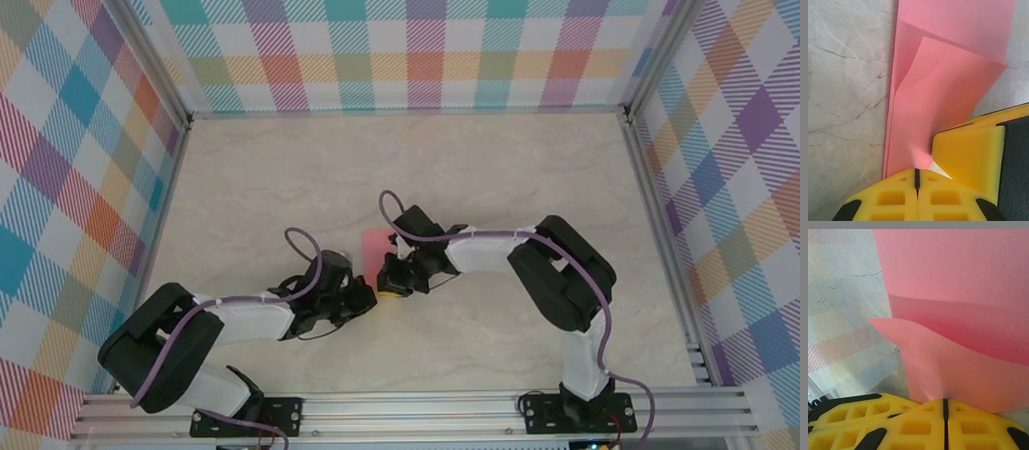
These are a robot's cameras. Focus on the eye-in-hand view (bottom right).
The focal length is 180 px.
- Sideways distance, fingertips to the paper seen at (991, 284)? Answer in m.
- Right by 0.013 meters
